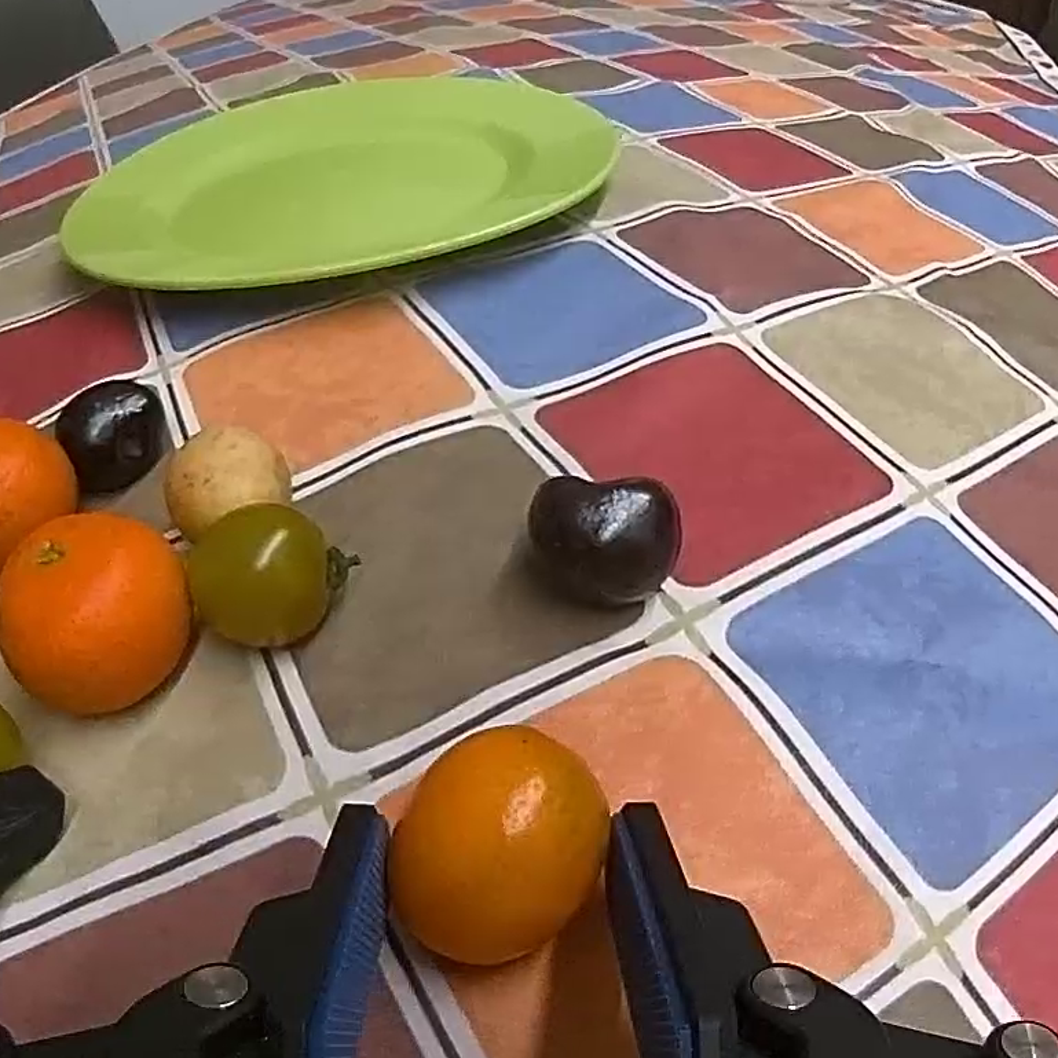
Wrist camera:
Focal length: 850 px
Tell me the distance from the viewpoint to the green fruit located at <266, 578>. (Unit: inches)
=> approximately 5.8 inches
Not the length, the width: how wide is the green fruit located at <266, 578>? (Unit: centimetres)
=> approximately 2.8 centimetres
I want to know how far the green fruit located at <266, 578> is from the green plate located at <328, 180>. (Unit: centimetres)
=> approximately 23.3 centimetres
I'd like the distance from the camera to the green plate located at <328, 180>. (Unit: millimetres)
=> approximately 310 millimetres
